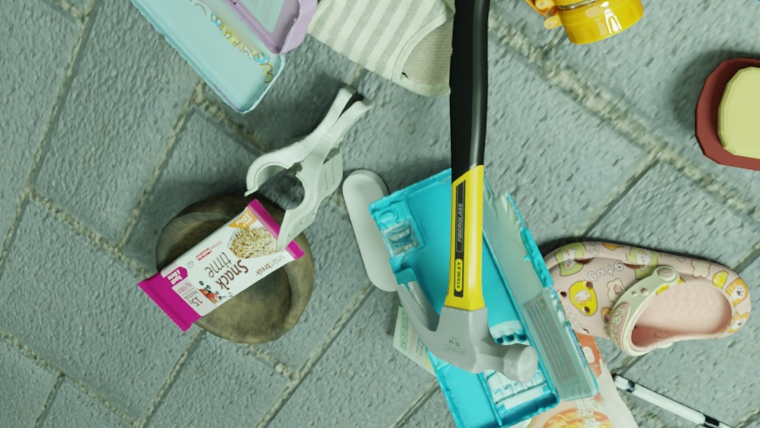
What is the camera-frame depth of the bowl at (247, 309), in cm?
83.9
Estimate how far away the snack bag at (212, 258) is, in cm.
79.3
